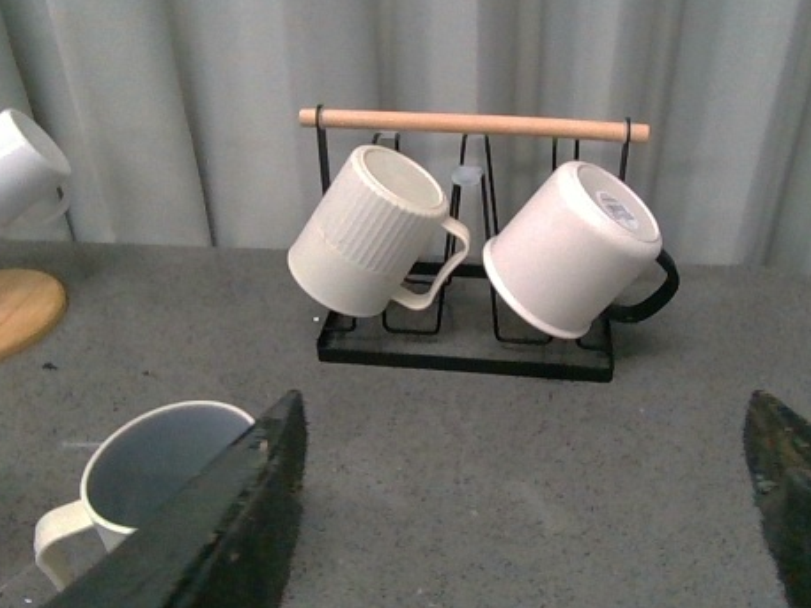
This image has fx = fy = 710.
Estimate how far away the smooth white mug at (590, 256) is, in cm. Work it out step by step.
Physical size ≈ 11.1 cm
Edges: (529, 322), (642, 202)
Size in pixels = √((642 - 529)² + (322 - 202)²) = 165 px
Depth = focal length · physical size / size in pixels = 710 · 11.1 / 165 = 47.8 cm
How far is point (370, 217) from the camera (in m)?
0.453
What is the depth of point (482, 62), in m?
0.591
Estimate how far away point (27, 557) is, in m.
0.394
